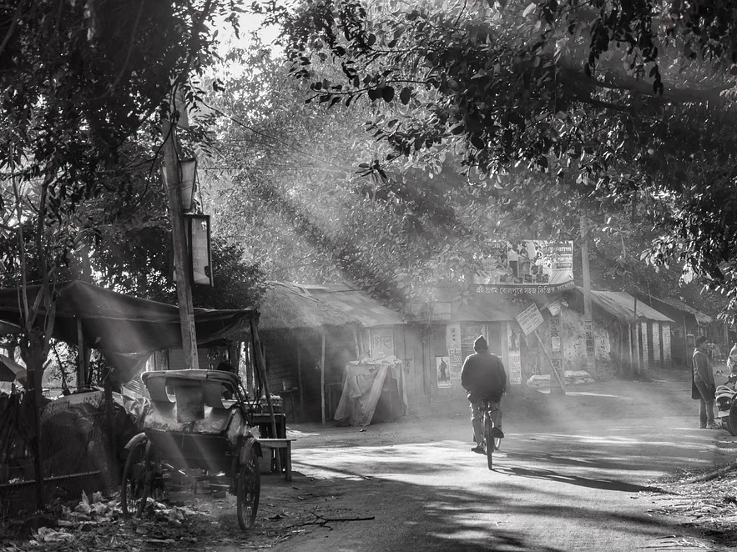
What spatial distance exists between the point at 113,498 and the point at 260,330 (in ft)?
46.3

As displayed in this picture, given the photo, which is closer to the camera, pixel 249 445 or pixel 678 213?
pixel 249 445

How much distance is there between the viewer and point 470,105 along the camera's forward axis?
8622mm

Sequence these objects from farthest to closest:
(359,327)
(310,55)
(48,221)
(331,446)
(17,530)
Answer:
(359,327), (331,446), (48,221), (310,55), (17,530)

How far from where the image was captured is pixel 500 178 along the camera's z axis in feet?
47.4

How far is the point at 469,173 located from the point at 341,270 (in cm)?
1877

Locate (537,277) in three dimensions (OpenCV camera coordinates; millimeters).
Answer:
(5736, 42, 30467)

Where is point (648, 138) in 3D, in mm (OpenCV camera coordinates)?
(3439, -1689, 11000)

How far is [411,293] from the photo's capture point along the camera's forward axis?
29.1 metres

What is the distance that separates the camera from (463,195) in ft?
68.6

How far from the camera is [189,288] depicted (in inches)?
537

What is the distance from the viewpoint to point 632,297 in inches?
2061

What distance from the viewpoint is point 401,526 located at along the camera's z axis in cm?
868

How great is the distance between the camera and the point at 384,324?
90.7 ft

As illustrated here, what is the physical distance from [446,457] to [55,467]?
7.19 metres

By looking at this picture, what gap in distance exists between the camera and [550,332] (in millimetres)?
39752

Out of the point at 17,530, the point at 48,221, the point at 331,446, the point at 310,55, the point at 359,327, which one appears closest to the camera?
the point at 17,530

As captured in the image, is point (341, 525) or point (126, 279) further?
point (126, 279)

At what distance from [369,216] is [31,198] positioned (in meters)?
12.2

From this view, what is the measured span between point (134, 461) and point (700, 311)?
179ft

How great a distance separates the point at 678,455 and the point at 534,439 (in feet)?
13.2

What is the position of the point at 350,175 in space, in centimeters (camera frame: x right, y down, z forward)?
(-48, -275, 2459)
